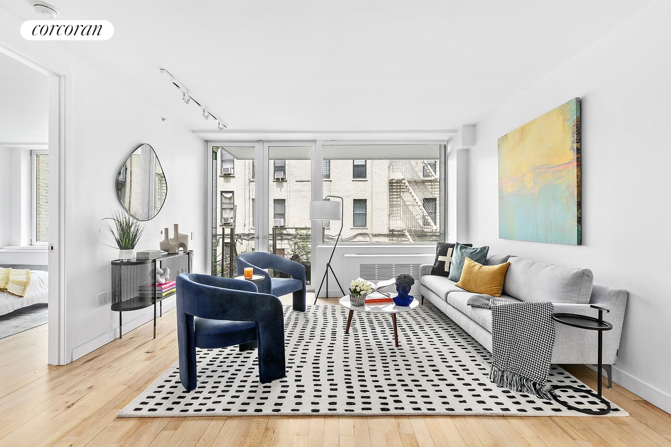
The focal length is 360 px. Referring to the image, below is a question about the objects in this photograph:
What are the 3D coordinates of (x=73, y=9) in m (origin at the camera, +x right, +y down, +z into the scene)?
(-1.66, -1.36, 2.29)

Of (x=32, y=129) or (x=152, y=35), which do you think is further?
(x=32, y=129)

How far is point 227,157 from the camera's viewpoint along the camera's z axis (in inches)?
232

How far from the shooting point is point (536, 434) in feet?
6.45

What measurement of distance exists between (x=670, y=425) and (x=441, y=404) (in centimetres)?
125

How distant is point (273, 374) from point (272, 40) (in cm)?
244

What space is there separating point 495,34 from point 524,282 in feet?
6.78

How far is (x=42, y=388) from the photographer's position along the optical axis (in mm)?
2480

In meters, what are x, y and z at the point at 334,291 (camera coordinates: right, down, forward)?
(-0.01, 1.04, 5.50)

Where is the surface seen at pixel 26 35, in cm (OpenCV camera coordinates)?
(-174, -105, 203)

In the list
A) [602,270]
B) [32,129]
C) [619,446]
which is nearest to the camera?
[619,446]

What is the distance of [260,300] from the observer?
2.47 metres

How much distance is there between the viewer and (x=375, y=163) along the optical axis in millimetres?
5785

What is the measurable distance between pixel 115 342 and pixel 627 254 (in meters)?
4.32

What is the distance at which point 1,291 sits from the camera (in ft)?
14.0

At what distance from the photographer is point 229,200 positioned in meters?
5.86

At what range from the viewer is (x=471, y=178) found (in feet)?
17.0

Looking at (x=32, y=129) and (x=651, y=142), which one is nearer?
(x=651, y=142)

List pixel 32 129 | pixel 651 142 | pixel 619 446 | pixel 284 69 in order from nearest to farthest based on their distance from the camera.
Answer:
pixel 619 446
pixel 651 142
pixel 284 69
pixel 32 129

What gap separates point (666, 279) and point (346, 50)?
2.64m

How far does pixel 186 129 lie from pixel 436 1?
4.02 m

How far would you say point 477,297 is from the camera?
122 inches

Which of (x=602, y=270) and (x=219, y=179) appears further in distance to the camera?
(x=219, y=179)
